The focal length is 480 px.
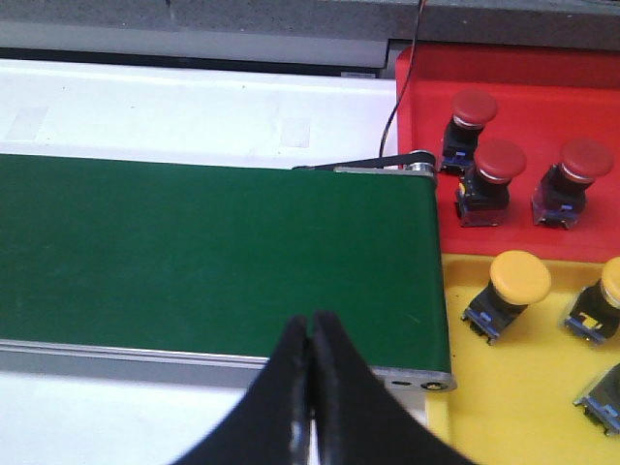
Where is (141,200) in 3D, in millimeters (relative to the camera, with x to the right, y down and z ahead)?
(-123, -16, 356)

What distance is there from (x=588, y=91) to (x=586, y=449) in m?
0.362

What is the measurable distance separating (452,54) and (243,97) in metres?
0.222

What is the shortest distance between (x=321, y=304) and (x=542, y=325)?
0.182 m

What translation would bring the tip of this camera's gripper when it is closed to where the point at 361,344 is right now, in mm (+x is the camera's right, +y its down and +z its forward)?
(31, 44, 178)

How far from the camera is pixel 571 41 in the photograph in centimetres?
46.1

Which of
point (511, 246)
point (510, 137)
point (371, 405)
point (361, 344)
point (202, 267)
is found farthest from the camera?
point (510, 137)

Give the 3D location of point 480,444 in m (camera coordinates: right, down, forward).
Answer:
(0.116, 0.149, 0.323)

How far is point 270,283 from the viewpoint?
317 mm

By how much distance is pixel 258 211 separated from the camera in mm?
349

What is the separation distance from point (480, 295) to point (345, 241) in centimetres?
10.4

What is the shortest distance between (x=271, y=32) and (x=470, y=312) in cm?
33.1

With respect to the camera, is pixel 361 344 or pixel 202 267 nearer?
pixel 361 344

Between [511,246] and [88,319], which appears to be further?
[511,246]

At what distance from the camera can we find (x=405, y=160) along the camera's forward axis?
376 mm

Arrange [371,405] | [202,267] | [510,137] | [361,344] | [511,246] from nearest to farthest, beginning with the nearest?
1. [371,405]
2. [361,344]
3. [202,267]
4. [511,246]
5. [510,137]

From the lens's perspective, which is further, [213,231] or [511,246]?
[511,246]

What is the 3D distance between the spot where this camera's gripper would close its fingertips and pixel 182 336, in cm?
20.3

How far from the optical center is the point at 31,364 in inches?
14.24

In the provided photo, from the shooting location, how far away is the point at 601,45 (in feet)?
1.514

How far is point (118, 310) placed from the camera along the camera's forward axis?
1.009 ft

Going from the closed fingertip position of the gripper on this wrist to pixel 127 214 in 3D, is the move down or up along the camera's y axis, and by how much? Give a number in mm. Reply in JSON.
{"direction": "up", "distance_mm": 37}

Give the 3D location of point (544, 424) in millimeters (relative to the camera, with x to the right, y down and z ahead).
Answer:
(162, 139, 328)

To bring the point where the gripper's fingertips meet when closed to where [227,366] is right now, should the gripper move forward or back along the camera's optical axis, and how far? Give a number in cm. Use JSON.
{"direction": "forward", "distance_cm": 18.0}

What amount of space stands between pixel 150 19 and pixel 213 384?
36.1 cm

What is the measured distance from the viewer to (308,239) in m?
0.335

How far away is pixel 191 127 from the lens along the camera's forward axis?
1.617 ft
